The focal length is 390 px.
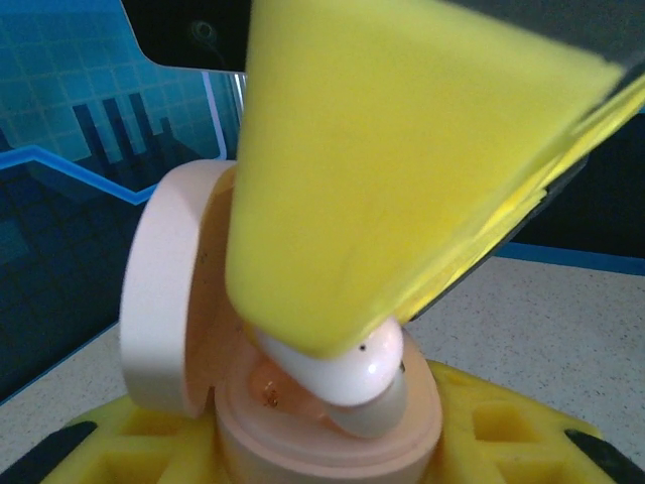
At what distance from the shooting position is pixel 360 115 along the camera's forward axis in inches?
1.32

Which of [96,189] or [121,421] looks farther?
[96,189]

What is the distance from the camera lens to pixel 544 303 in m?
0.493

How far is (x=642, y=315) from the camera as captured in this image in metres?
0.452

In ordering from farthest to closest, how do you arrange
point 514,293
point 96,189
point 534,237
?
point 534,237 → point 96,189 → point 514,293

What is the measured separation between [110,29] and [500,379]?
2.163 feet

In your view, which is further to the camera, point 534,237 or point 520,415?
point 534,237

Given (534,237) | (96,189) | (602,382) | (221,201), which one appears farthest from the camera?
(534,237)

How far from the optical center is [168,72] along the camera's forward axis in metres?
0.623

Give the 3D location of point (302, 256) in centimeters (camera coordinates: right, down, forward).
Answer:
(-0.2, 0.1, 3.7)

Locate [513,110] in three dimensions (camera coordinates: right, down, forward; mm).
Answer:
(15, -10, 30)

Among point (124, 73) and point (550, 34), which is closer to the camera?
point (550, 34)

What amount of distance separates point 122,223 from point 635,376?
0.666m

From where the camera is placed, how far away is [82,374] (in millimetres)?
487

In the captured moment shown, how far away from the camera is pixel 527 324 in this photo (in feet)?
1.524

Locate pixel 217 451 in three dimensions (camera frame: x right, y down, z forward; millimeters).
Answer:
(-16, 32, 60)

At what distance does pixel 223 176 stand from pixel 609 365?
479 mm

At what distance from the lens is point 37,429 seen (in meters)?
0.420

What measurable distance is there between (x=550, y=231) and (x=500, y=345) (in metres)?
0.265

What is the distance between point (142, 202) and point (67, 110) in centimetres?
16.3

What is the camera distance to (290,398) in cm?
6.1

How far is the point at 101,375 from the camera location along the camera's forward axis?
48.0 cm

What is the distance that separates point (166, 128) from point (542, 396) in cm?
62.9
